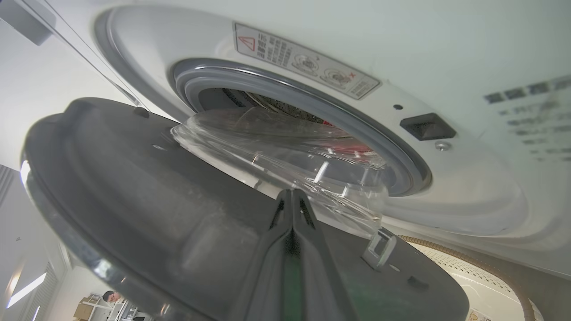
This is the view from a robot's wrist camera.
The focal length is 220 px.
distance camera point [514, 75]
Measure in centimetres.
The depth is 7.5 centimetres.
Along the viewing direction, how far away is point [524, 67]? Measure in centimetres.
7.3 centimetres, roughly.
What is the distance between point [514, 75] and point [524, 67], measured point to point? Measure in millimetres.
That's roughly 4 millimetres.
